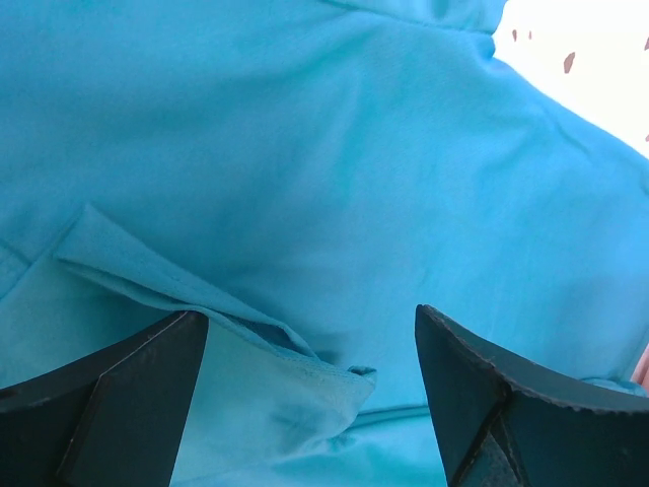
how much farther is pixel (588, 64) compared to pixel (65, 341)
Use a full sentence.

Along the optical axis, pixel (588, 64) is offset behind pixel (65, 341) by 9.7 cm.

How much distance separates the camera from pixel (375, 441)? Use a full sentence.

Pixel (375, 441) sits 22.5 cm from the camera.

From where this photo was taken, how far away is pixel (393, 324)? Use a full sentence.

Pixel (393, 324) appears at a camera distance of 21.7 cm.

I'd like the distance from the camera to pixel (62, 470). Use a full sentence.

The camera is separated from pixel (62, 470) by 6.7 cm.

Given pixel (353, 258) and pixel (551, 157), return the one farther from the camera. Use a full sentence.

Looking at pixel (353, 258) and pixel (551, 157), the one further back is pixel (551, 157).

